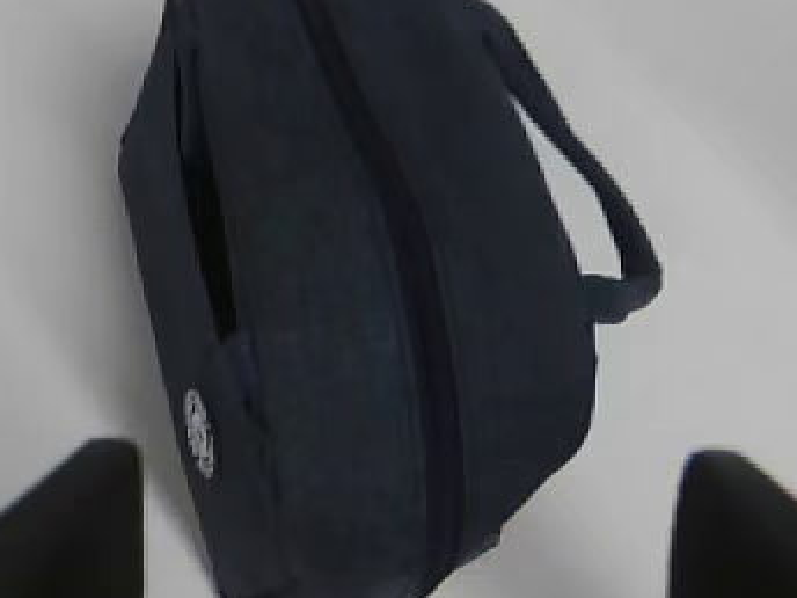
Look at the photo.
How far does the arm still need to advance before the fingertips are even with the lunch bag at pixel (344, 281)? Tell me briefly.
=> Approximately 18.4 cm.
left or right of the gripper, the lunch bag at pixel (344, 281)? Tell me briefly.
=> Left, as far as I can tell.
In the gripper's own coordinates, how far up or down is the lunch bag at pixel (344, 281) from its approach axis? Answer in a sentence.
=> It's 5.8 cm down.
